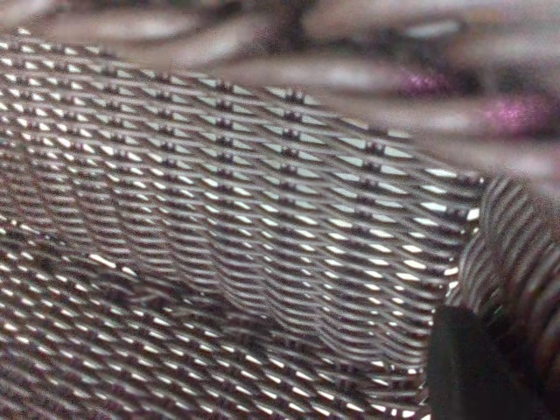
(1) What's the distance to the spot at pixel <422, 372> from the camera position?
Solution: Somewhere near 20.2 cm.
